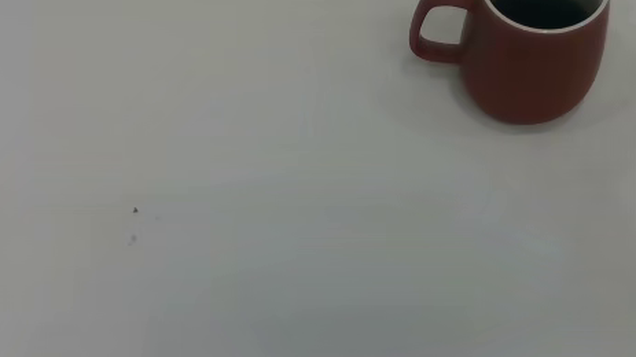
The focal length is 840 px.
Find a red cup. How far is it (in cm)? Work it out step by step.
Location: (528, 76)
Edge pixels: (410, 41), (603, 41)
Apparent size = 603 − 410 = 193 px
Actual size ≈ 13.2 cm
Distance from the camera = focal length × actual size / apparent size = 840 × 13.2 / 193 = 57.5 cm
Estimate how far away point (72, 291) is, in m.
0.523
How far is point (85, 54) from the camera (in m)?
0.601
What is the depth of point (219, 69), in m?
0.596
